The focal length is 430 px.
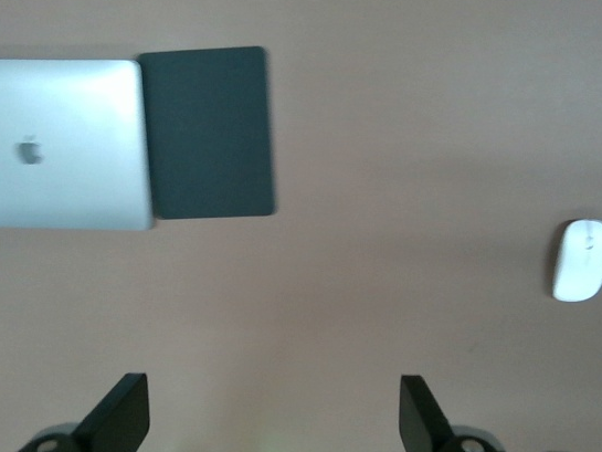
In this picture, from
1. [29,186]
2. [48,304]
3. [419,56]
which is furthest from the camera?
[48,304]

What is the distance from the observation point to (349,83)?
20.61 inches

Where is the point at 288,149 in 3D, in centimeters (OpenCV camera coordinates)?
(-1.5, -9.6, 54.5)

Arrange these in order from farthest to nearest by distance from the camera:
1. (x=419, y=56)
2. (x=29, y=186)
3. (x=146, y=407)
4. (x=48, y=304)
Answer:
(x=48, y=304) > (x=29, y=186) > (x=419, y=56) > (x=146, y=407)

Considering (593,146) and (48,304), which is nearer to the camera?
(593,146)

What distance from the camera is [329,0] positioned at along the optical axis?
1.646ft

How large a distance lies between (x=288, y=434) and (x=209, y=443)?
0.415 feet

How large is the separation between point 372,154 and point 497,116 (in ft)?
0.521

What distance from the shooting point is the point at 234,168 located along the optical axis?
0.551 m

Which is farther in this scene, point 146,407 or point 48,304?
point 48,304

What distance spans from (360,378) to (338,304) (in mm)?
123

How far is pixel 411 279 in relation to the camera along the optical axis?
0.583 m

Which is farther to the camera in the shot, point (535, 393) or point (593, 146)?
point (535, 393)

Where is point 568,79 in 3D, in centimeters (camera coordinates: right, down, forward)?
(32.2, -17.7, 51.6)

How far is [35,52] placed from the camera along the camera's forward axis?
52.4 cm

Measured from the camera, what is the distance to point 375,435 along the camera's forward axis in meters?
0.647

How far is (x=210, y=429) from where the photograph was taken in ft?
2.142

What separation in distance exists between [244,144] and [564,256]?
437mm

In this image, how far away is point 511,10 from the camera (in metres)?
0.499

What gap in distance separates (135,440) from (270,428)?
1.855ft

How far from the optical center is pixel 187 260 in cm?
58.5

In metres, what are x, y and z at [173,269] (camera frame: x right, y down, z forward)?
(-0.175, 0.059, 0.588)

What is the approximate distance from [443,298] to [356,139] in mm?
250
